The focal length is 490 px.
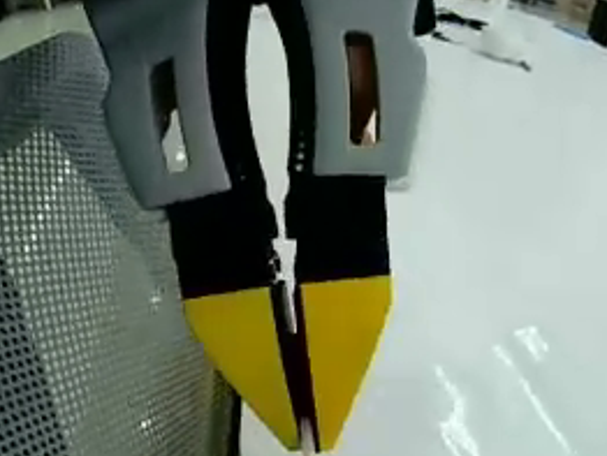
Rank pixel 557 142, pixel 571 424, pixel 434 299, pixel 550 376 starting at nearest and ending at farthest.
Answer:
pixel 571 424 → pixel 550 376 → pixel 434 299 → pixel 557 142

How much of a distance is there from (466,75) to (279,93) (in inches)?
12.69

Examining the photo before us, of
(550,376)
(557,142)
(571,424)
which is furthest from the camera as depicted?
(557,142)

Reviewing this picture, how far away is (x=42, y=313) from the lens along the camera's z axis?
0.540ft

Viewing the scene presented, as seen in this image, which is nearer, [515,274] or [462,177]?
[515,274]

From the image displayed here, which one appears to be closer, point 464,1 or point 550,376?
point 550,376

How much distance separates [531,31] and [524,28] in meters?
0.02

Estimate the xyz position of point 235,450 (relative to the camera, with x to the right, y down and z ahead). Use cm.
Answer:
(-3.2, 10.0, 20.2)

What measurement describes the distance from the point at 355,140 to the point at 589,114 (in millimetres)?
718

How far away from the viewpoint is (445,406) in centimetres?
22.3

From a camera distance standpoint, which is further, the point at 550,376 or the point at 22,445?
the point at 550,376

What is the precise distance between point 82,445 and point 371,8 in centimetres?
16.7

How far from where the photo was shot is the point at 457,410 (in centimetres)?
22.1

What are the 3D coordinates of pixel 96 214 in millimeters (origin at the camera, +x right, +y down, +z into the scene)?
(-94, -9, 208)

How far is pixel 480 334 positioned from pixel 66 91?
25.3 cm

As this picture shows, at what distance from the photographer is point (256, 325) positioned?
10.9 centimetres

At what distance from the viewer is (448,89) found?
0.61m

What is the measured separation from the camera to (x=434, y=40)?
0.83 meters

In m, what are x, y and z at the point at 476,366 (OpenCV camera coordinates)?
(0.094, 0.074, 0.245)

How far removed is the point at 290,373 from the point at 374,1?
0.09m

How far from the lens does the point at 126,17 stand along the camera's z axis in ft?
0.29

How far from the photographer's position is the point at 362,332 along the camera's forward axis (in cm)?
11.0

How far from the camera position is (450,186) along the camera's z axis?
1.301 ft
